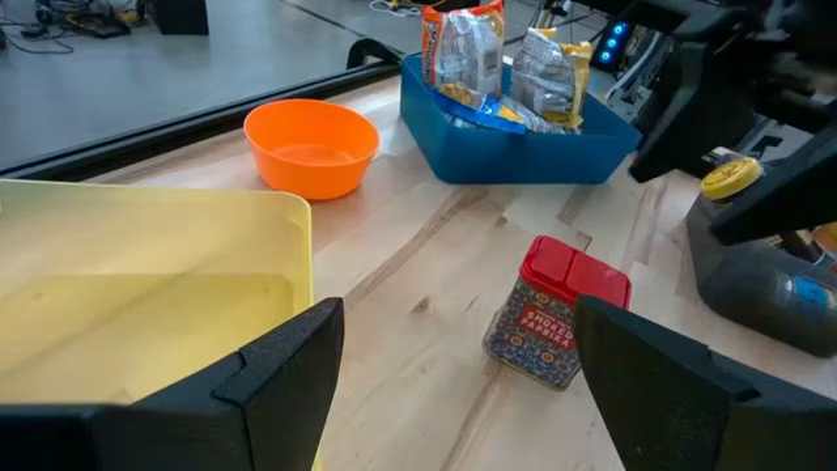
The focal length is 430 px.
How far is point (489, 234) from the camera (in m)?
0.399
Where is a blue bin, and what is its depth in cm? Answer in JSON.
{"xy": [475, 156], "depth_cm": 43.0}
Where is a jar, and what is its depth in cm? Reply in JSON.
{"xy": [530, 340], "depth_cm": 27.8}
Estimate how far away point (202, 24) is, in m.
2.746
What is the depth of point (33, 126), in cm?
172.5
